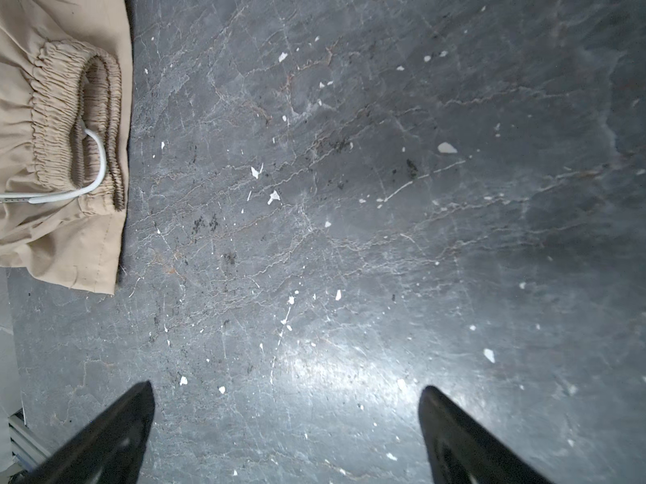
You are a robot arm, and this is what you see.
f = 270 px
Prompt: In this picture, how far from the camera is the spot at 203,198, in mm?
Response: 224

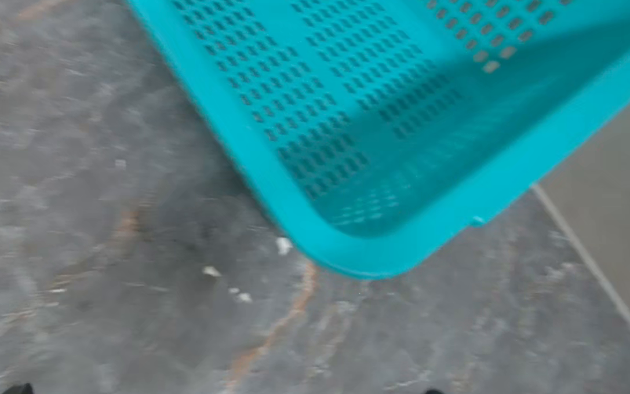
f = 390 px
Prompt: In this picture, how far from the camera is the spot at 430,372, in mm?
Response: 245

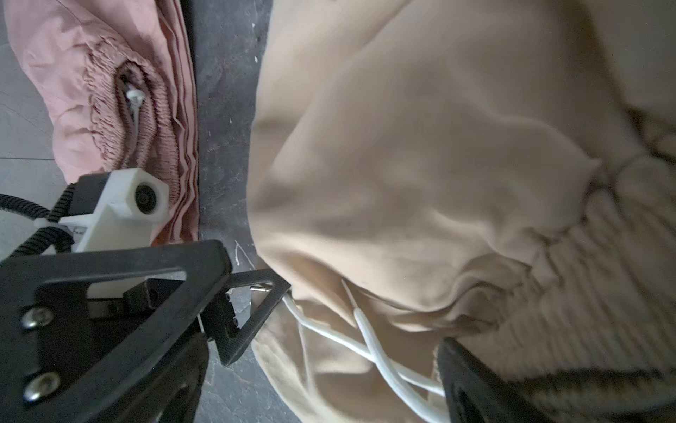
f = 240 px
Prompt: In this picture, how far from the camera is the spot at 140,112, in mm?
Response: 243

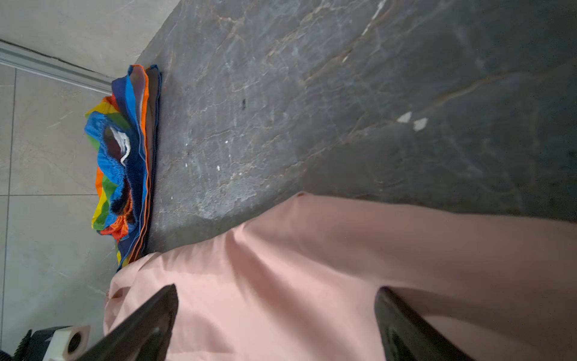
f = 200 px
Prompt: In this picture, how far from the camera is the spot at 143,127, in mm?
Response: 297

